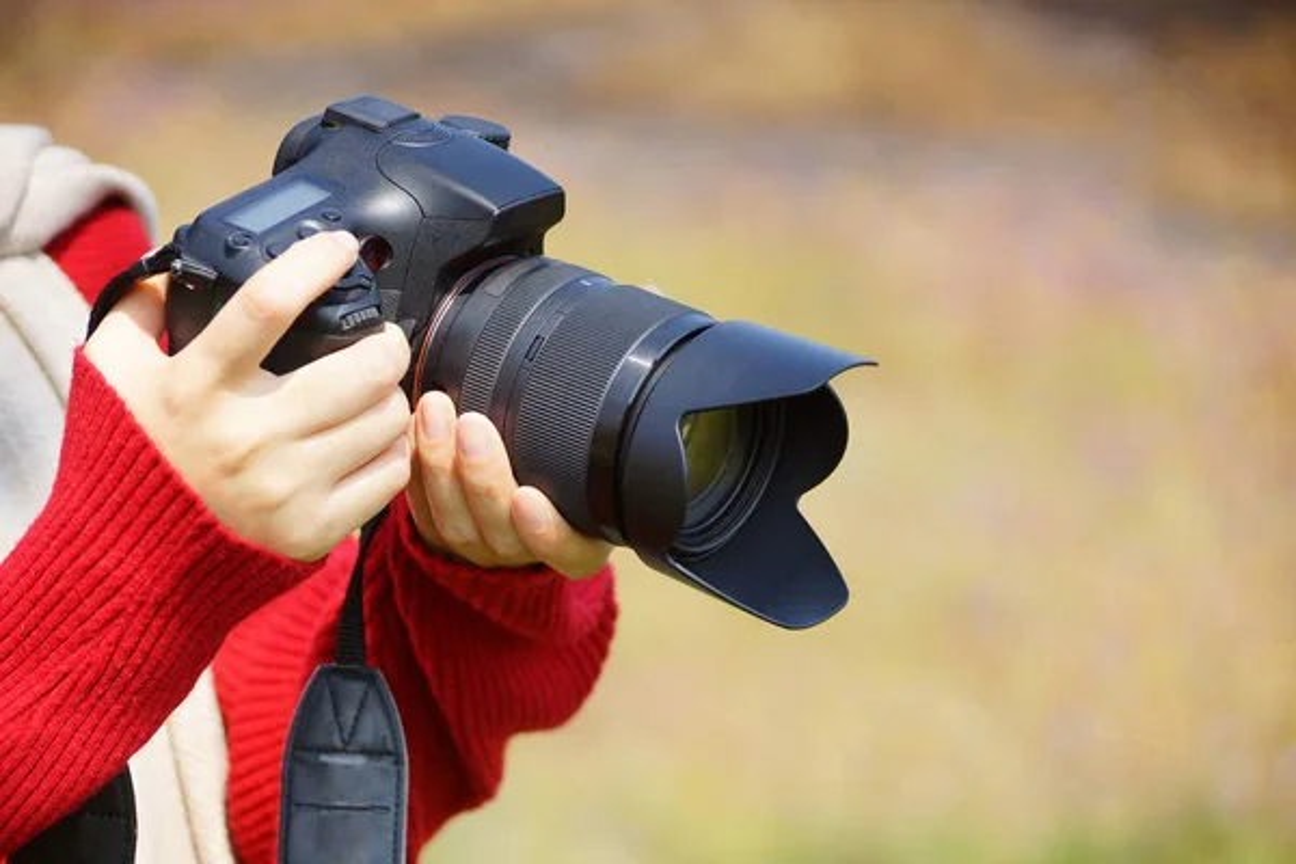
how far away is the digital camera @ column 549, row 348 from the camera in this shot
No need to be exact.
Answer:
0.85 m
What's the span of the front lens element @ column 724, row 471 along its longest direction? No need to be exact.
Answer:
0.05 m
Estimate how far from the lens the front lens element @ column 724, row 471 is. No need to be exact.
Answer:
0.88 m
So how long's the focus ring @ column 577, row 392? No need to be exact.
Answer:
0.07 m
